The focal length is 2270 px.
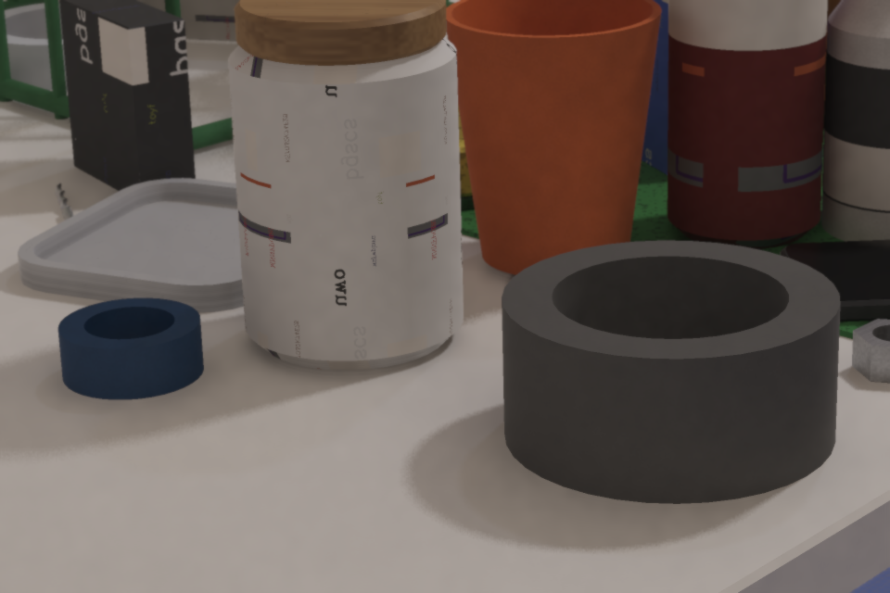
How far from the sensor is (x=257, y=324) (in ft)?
2.664

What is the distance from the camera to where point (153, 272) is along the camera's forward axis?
0.898 m

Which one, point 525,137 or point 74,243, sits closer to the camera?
point 525,137

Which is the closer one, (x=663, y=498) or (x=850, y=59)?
(x=663, y=498)

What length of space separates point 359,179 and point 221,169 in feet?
0.894

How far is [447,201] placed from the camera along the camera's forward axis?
79.9 centimetres

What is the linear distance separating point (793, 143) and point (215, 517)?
0.309 m

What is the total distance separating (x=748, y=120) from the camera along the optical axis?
881 mm

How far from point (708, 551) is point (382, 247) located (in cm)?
18.0

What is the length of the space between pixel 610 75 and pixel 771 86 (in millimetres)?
71

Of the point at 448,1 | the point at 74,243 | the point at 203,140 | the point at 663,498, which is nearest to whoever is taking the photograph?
the point at 663,498

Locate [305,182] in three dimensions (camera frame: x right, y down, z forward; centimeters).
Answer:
(-4.8, -3.9, 77.7)

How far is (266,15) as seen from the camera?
0.772 metres

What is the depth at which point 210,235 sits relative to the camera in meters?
0.939

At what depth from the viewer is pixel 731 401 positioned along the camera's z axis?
2.253ft

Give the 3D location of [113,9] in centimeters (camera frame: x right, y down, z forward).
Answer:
(-14.5, -12.6, 99.4)

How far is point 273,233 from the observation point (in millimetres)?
790
